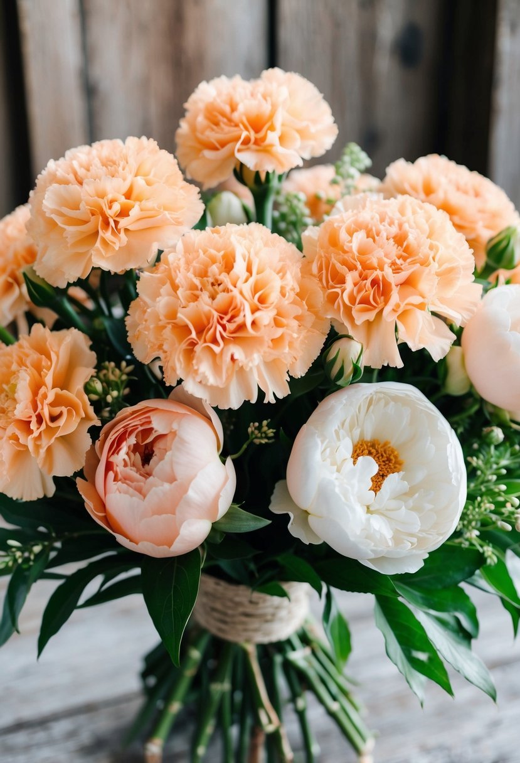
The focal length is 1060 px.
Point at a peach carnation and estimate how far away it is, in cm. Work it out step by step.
Position in the image: (229, 314)
Opposite edges: (130, 308), (328, 322)
Size in the image = sqrt((328 - 130)^2 + (322 - 308)^2) = 198 px
Real size: about 7.3 cm
Distance = focal length * real size / size in the image = 1060 * 7.3 / 198 = 39.1 cm
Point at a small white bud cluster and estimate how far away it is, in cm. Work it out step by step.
Position in the image: (110, 386)
Opposite edges: (101, 416), (123, 360)
Size in the image = sqrt((123 - 101)^2 + (416 - 360)^2) = 60 px
Real size: about 2.4 cm
Distance = focal length * real size / size in the image = 1060 * 2.4 / 60 = 42.4 cm
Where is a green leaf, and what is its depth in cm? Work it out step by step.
Position in the image: (172, 596)
Opposite edges: (172, 558), (173, 661)
Size in the image = sqrt((173 - 172)^2 + (661 - 558)^2) = 103 px
Real size: about 4.1 cm
Distance = focal length * real size / size in the image = 1060 * 4.1 / 103 = 42.2 cm
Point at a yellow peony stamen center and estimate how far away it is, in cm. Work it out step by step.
Position in the image: (379, 458)
Opposite edges: (361, 440), (391, 473)
Size in the image = sqrt((391 - 361)^2 + (473 - 440)^2) = 45 px
Real size: about 1.8 cm
Distance = focal length * real size / size in the image = 1060 * 1.8 / 45 = 42.4 cm
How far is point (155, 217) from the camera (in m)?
0.409
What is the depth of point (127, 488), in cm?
39.6
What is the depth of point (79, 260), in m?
0.412
